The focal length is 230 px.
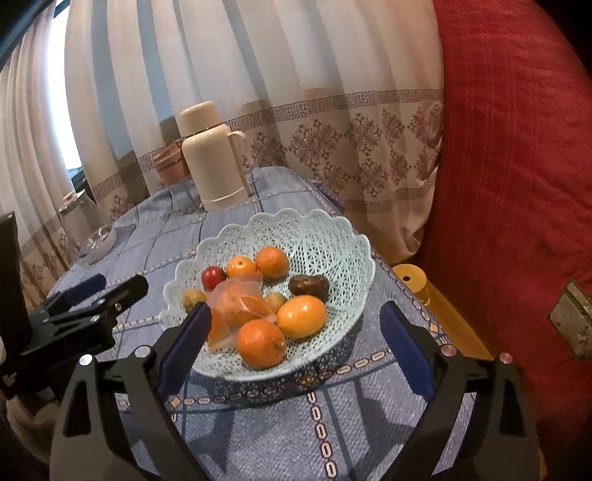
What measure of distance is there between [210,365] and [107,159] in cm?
77.4

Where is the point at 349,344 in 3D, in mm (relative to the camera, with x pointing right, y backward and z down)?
(50, -184, 91)

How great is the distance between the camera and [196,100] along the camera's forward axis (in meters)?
0.528

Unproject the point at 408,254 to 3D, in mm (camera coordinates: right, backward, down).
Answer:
(560, -1012, 56)

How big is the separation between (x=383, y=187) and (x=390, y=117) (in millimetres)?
267

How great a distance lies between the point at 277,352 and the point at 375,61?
2.830 feet

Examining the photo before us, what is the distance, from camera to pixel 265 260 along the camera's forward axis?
0.254 metres

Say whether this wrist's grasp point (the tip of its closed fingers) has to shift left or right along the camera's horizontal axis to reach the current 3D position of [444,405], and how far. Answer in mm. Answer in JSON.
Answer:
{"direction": "right", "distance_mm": 43}

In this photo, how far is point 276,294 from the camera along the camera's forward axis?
218 mm

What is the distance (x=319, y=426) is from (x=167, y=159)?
54.2 cm

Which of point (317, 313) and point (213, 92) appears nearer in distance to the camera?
point (317, 313)

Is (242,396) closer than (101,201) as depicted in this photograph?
Yes

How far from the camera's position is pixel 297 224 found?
0.288 meters

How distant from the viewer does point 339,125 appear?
69.6cm

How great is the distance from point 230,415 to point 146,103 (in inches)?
31.03

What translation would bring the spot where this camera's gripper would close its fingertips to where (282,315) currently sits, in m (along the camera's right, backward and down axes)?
(-0.011, -0.058, 0.025)

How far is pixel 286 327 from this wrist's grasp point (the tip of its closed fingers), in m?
0.063

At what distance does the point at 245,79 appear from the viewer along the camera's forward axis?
567 mm

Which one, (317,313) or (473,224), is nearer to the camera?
(317,313)

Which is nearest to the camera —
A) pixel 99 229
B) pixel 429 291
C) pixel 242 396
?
pixel 242 396

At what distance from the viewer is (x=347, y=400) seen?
0.454ft

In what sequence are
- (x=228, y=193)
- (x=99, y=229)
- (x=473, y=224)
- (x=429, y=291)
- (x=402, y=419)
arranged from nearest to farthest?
(x=402, y=419) → (x=228, y=193) → (x=99, y=229) → (x=473, y=224) → (x=429, y=291)

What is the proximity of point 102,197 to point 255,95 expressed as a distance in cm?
61.1

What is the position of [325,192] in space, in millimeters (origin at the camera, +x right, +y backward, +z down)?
(97, -667, -150)

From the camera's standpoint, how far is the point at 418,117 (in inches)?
26.68

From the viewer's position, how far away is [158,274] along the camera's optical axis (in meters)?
0.341

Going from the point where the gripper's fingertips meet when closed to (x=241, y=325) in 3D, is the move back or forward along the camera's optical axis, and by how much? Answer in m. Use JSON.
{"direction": "forward", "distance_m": 0.053}
